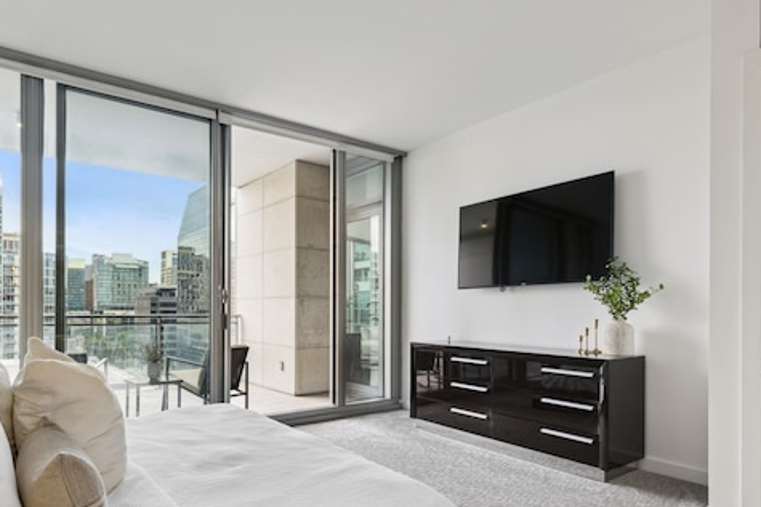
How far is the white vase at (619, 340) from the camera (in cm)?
331.1
